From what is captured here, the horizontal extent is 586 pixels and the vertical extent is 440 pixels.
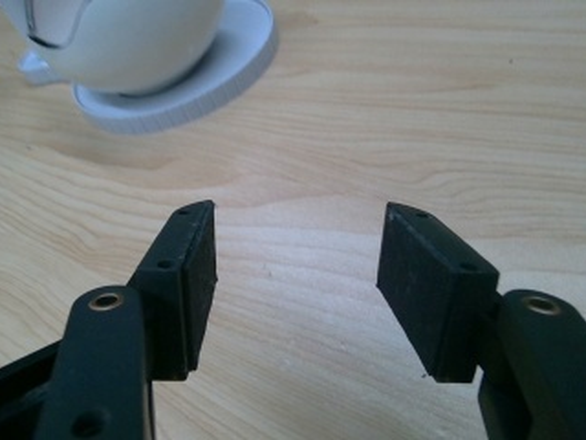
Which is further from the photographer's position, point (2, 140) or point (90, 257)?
point (2, 140)

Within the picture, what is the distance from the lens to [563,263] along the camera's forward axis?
161mm

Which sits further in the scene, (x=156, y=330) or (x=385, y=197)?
(x=385, y=197)

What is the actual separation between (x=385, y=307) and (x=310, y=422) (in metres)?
0.053

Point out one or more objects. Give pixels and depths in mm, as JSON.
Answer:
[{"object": "bowl", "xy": [127, 43], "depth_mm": 215}]

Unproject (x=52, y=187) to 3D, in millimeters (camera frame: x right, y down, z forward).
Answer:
(-161, -21, 255)

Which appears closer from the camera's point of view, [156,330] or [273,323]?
[156,330]

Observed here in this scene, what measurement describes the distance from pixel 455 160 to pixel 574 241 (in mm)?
61

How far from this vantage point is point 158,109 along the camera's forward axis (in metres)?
0.257

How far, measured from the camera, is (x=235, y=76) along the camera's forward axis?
0.263 m

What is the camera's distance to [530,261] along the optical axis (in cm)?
16.4

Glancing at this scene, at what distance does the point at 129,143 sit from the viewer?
0.873 feet

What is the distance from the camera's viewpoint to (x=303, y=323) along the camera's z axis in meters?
0.166

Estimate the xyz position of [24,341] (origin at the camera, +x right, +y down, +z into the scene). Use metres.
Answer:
(-0.133, 0.061, 0.188)

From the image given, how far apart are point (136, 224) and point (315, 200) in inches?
4.01

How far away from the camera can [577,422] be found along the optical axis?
4.9cm

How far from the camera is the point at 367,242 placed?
183 mm

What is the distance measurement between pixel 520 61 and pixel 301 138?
131mm
